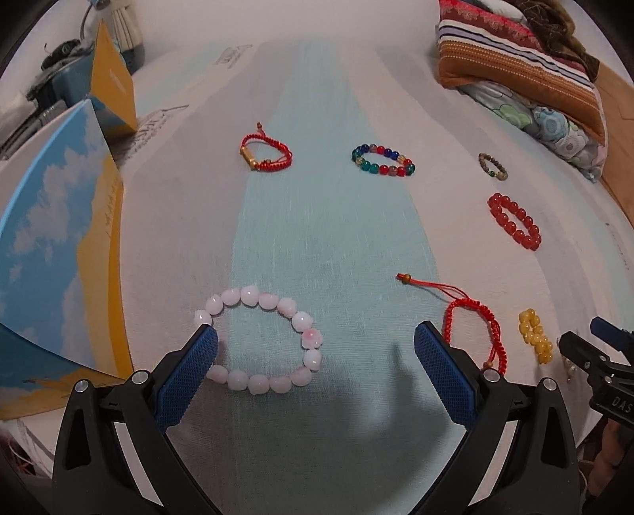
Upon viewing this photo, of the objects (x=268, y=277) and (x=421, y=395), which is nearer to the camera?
(x=421, y=395)

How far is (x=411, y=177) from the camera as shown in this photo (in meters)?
0.232

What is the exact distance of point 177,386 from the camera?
6.8 centimetres

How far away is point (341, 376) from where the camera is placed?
0.128 m

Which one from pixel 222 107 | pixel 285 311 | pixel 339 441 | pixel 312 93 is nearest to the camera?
pixel 339 441

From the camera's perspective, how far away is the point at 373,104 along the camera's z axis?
36.3 cm

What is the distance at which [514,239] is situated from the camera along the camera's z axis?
0.196 meters

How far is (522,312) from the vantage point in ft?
0.492

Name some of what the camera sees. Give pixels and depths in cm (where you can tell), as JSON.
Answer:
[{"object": "red cord bracelet", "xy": [475, 324]}, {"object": "bed", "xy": [317, 221], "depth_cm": 18.6}, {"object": "pink bead bracelet", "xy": [261, 344]}]

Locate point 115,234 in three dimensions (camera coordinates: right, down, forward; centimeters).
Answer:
(-17.9, -2.3, 16.3)

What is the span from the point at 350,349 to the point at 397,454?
0.074 m

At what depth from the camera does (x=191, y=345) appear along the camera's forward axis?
3.43 inches

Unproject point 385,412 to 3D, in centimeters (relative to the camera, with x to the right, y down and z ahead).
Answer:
(4.0, 8.8, 11.6)

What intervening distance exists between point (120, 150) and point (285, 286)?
37.0 cm

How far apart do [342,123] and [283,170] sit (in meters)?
0.147

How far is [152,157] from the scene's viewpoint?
9.53 inches

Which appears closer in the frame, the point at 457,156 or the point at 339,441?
the point at 339,441

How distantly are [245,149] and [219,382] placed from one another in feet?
0.716
